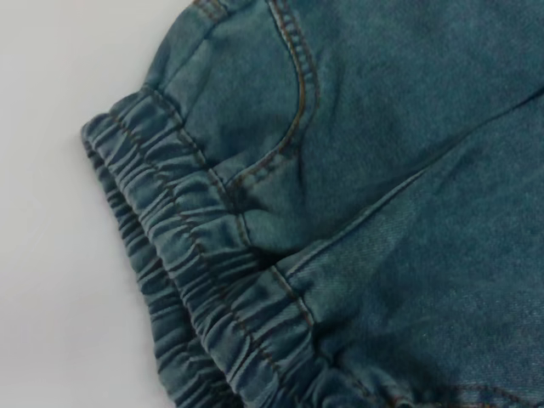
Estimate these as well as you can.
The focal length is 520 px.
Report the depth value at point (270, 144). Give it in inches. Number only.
10.3
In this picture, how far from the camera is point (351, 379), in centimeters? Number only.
22.7
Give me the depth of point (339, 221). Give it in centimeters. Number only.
24.9
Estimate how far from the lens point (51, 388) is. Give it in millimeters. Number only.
240
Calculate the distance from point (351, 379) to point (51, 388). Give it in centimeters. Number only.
13.6
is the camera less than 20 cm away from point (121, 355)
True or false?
False.
